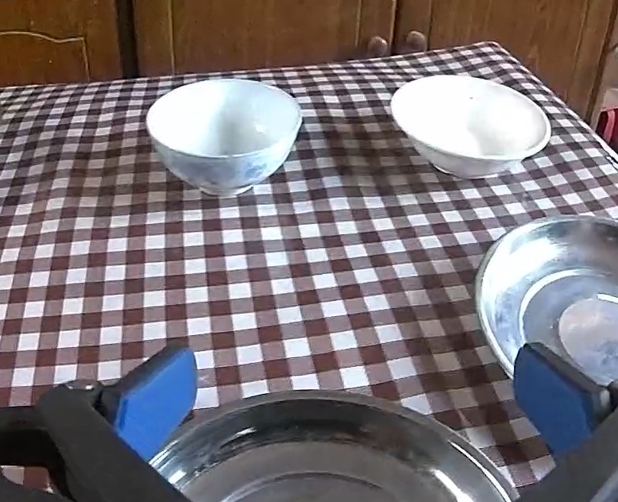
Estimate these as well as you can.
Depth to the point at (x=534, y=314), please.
39.4 centimeters
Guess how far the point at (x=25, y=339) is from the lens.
37.2 centimeters
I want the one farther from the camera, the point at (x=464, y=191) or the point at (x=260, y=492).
The point at (x=464, y=191)
